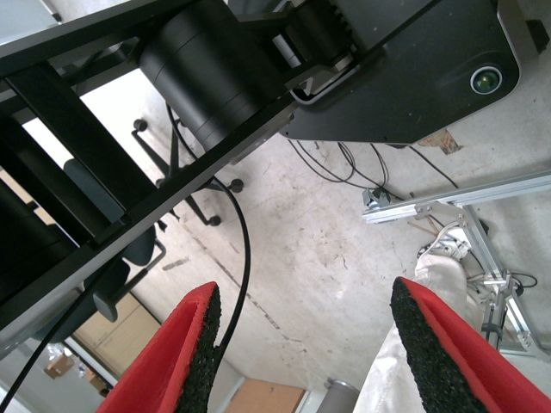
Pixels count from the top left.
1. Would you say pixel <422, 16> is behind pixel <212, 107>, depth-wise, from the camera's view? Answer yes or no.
yes
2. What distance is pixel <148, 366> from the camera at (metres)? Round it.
0.07m
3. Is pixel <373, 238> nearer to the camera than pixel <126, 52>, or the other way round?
pixel <126, 52>
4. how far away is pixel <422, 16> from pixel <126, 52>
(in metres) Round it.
0.57m
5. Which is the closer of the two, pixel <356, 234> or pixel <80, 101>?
pixel <80, 101>
